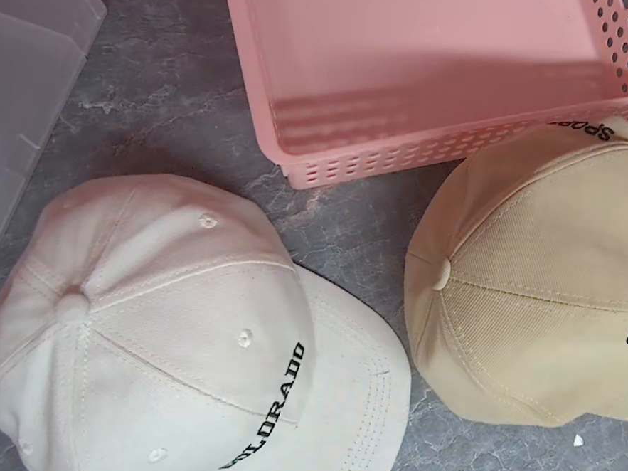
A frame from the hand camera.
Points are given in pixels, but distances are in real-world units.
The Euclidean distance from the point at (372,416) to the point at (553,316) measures 0.181 m.
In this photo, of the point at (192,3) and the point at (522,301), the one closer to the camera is the point at (522,301).
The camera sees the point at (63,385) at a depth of 0.253 m.
